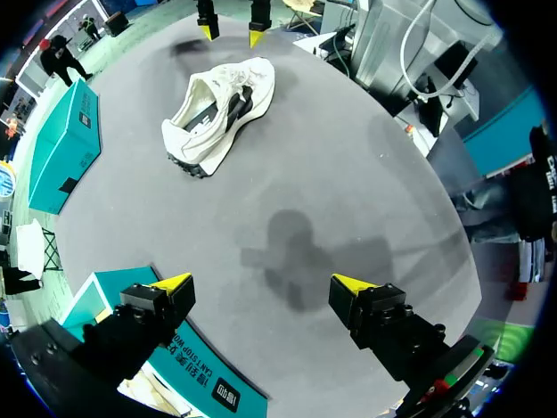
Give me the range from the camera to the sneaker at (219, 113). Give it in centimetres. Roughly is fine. 25 centimetres
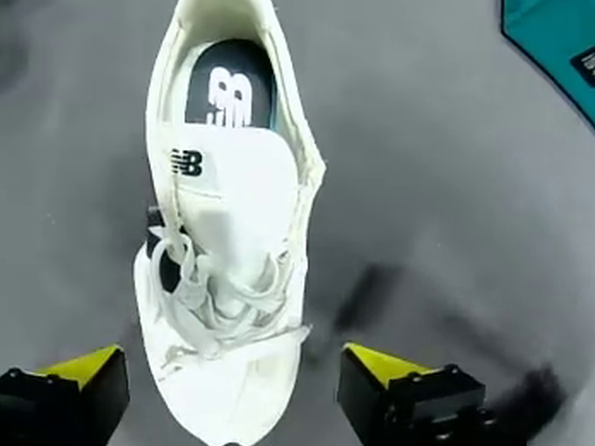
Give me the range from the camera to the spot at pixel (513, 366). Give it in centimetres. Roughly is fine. 31 centimetres
